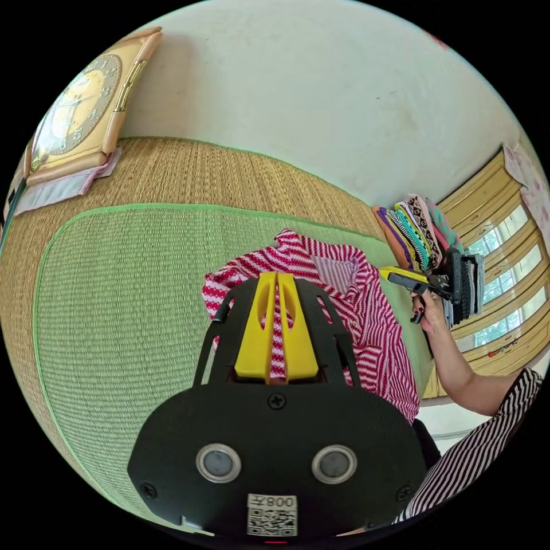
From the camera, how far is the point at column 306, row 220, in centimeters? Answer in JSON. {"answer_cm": 36}
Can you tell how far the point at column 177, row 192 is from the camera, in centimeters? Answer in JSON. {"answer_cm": 23}
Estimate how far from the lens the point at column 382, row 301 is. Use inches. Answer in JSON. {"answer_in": 15}
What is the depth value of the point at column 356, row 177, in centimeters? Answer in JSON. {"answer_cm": 56}
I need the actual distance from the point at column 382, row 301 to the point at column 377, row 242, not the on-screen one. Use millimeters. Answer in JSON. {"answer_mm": 308}
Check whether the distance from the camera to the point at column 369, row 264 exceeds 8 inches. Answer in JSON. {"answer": true}
